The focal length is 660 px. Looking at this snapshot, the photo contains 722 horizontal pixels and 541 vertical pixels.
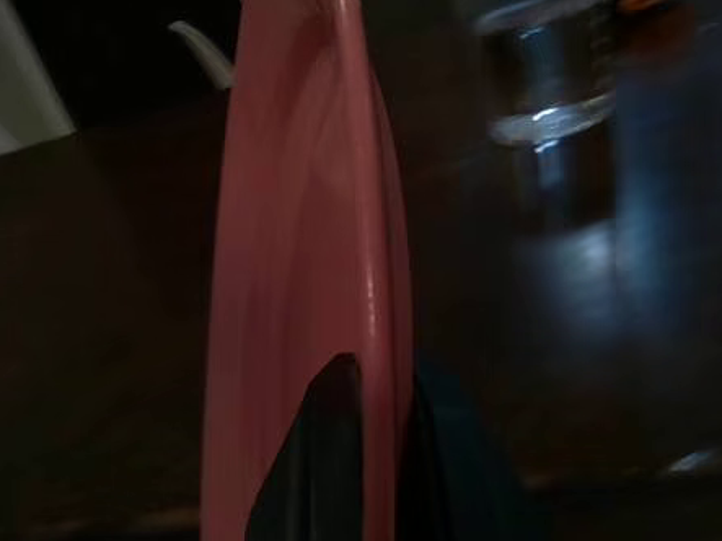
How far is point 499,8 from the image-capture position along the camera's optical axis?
34.9 centimetres

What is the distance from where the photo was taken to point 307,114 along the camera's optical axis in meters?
0.165

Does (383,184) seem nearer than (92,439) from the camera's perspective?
Yes

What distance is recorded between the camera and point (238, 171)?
0.200 metres

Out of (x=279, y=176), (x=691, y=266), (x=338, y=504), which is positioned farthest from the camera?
(x=691, y=266)

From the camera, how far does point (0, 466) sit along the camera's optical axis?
0.280 m

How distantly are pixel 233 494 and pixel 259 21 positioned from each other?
5.23 inches

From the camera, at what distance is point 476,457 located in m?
0.077

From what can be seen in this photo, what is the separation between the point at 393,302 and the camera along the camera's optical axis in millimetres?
79

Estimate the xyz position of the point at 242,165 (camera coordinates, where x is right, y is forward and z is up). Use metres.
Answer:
(-0.037, 0.198, 0.032)

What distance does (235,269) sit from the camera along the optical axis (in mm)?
205

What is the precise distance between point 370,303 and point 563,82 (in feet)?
1.068

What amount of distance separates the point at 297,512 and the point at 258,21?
0.438 ft

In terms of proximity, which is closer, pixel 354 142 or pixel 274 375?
pixel 354 142

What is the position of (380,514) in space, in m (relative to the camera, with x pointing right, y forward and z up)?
(0.002, 0.073, -0.027)

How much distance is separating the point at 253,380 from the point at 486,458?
12.7 cm

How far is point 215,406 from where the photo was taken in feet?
0.681

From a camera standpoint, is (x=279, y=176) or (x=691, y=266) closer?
(x=279, y=176)

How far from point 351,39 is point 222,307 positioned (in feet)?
0.467

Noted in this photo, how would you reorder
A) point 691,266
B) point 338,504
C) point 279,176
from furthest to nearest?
point 691,266 > point 279,176 > point 338,504

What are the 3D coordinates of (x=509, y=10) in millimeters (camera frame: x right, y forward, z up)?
(75, 347, 133)

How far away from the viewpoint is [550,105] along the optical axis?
1.222 feet
